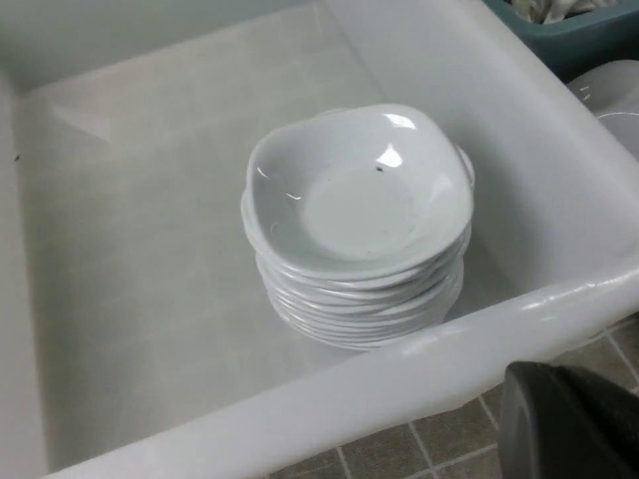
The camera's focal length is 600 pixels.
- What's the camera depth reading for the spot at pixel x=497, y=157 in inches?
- around 15.5 in
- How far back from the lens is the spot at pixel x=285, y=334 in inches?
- around 16.8 in
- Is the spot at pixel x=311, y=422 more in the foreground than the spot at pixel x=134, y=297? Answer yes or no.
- yes
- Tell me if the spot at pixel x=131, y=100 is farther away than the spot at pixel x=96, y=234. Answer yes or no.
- yes
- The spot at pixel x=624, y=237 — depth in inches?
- around 11.9 in
